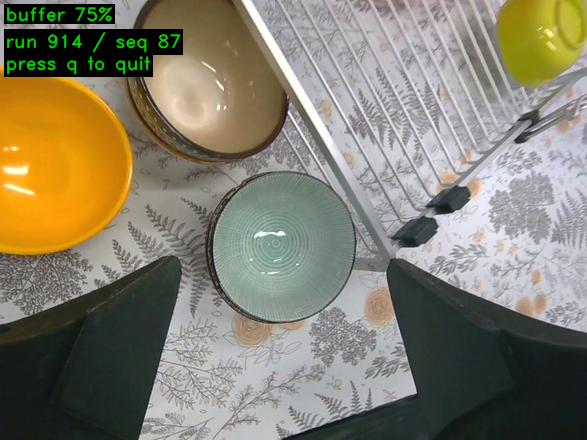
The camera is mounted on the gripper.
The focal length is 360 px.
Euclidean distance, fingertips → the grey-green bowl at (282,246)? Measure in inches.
About 5.6 inches

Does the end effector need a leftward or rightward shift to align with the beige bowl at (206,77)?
Left

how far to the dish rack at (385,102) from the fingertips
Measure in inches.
About 12.5 inches

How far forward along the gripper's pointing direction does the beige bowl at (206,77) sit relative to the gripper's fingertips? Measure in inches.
About 7.0 inches

